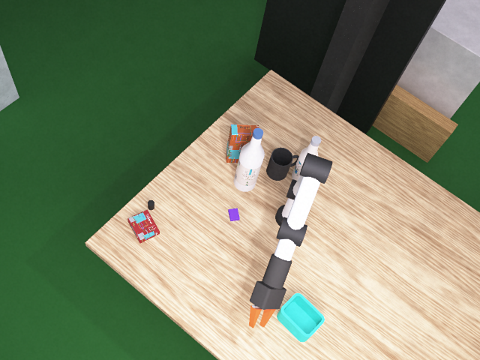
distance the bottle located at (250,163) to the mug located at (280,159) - 0.8 feet
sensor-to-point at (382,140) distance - 10.1 feet
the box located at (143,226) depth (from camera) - 5.5 feet
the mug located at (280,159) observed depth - 6.1 feet
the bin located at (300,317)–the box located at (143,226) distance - 1.8 feet
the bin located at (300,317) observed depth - 5.3 feet
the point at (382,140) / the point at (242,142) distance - 5.1 feet
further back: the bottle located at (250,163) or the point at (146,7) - The point at (146,7)
